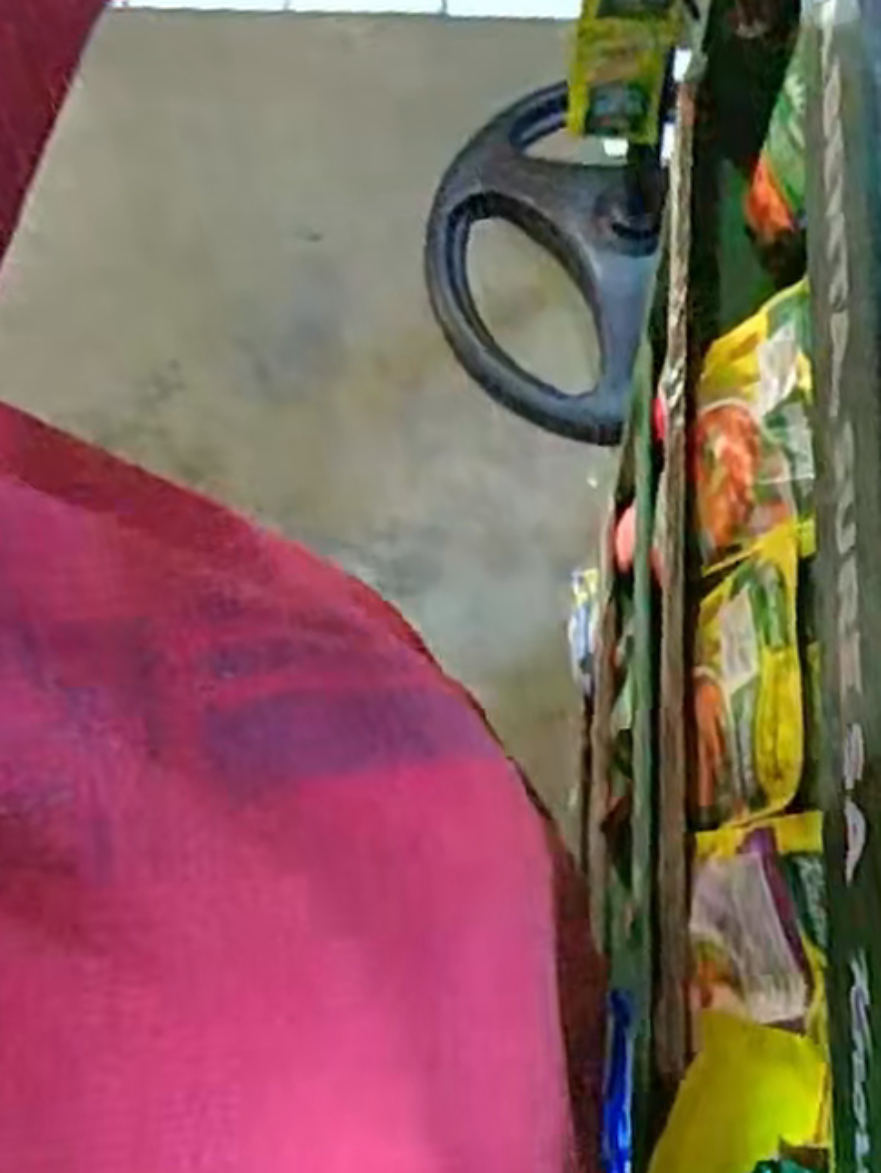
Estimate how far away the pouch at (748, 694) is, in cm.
52.8
